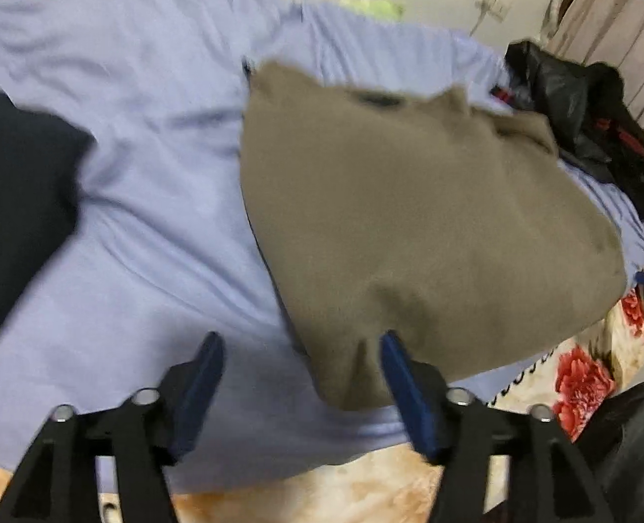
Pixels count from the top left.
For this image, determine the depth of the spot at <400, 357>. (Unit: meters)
0.097 m.

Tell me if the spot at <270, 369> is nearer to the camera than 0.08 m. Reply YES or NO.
NO

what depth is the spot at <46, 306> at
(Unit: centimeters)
Around 14.9 cm.

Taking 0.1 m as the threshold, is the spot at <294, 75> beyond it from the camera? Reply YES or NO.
YES

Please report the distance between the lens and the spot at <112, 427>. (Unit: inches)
It's roughly 2.3 in from the lens.

